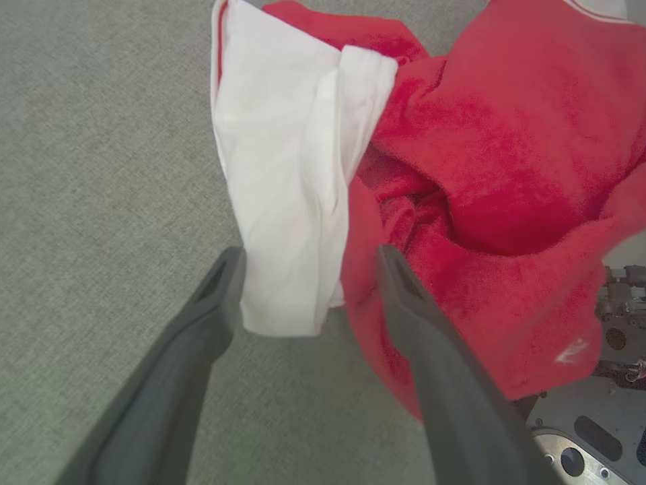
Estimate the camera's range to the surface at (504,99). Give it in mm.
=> I'd say 118 millimetres.
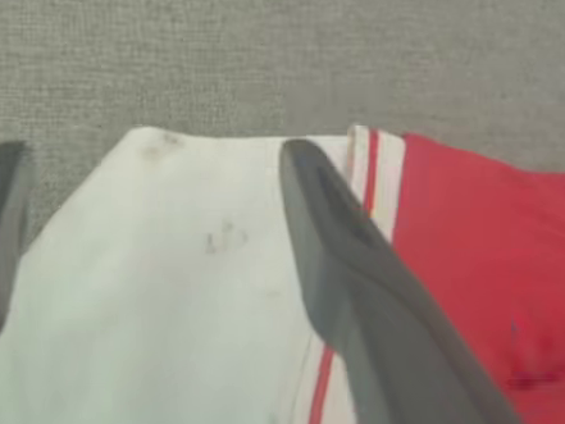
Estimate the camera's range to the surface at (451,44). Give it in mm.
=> I'd say 239 millimetres.
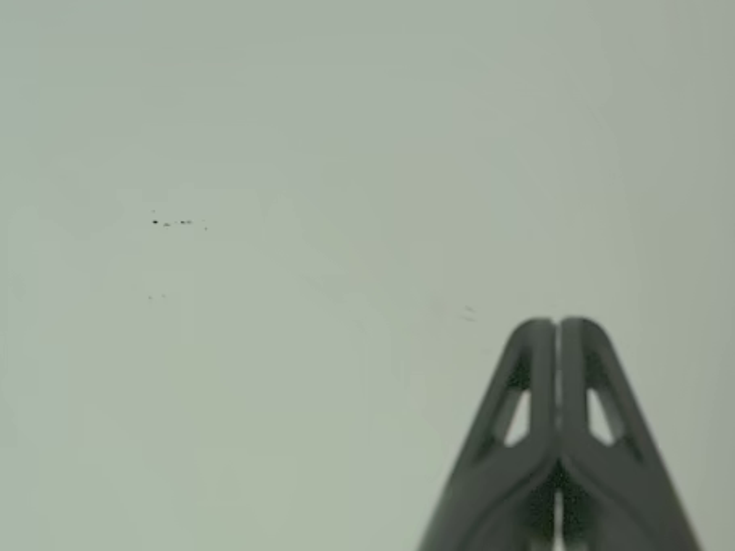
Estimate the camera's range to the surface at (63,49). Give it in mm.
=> I'd say 655 millimetres.
